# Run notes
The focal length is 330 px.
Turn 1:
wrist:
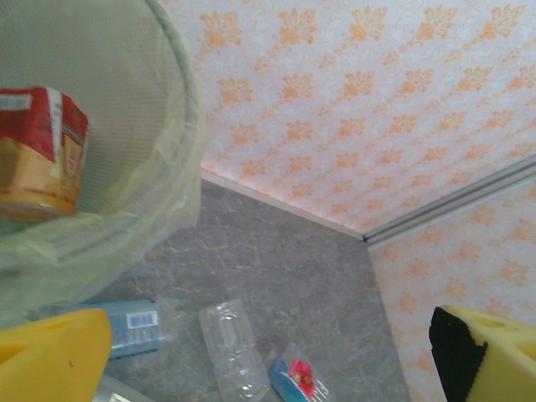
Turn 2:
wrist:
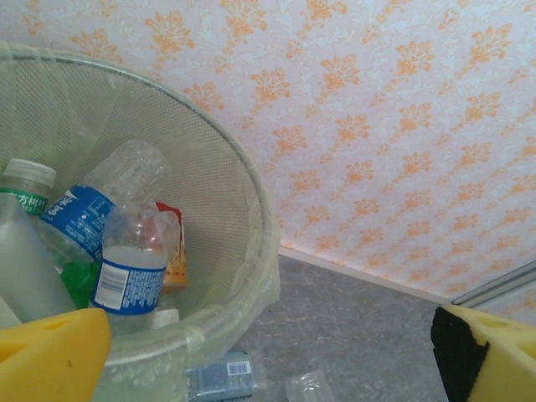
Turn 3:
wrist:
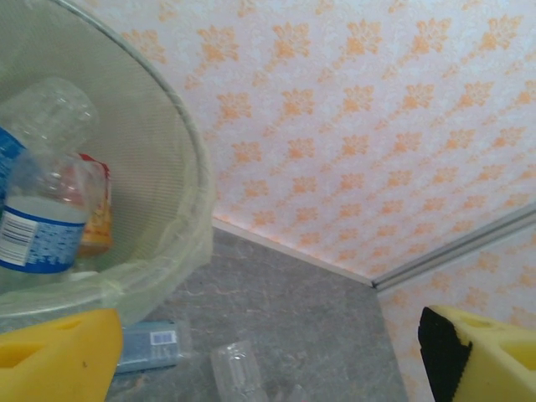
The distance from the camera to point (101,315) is 8.7 centimeters.
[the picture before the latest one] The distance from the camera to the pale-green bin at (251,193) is 30.8 centimeters.
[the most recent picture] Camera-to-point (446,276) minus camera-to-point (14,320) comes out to 72.4 centimeters.
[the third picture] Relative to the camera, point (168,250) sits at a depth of 20.1 centimeters.
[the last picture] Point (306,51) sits 43.8 centimeters from the camera.
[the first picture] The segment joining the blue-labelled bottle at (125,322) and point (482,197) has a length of 80.8 centimeters.
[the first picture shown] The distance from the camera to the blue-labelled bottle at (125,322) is 33.3 centimeters.
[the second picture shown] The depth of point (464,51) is 41.9 centimeters.
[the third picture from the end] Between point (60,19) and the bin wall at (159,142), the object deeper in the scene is point (60,19).
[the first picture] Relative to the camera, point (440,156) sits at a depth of 69.0 centimeters.
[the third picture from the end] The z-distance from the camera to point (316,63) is 46.6 centimeters.
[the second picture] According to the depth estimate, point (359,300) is 69.9 centimeters from the camera.
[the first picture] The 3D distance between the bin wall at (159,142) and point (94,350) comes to 10.3 centimeters.
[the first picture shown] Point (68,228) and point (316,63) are 43.0 centimeters apart.
